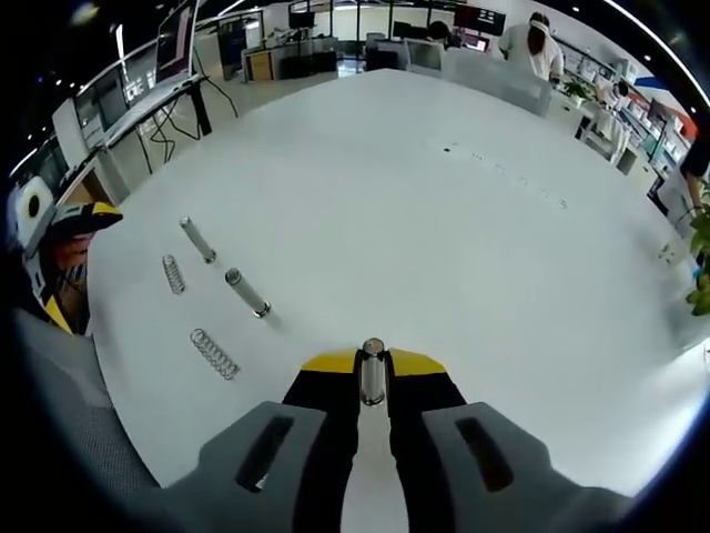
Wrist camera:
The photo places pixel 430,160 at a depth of thirty-six centimetres.
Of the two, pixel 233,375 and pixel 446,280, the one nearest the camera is pixel 233,375.
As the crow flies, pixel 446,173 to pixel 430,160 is four centimetres.
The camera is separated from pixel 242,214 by twenty-seven centimetres.
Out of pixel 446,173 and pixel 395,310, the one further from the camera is pixel 446,173.
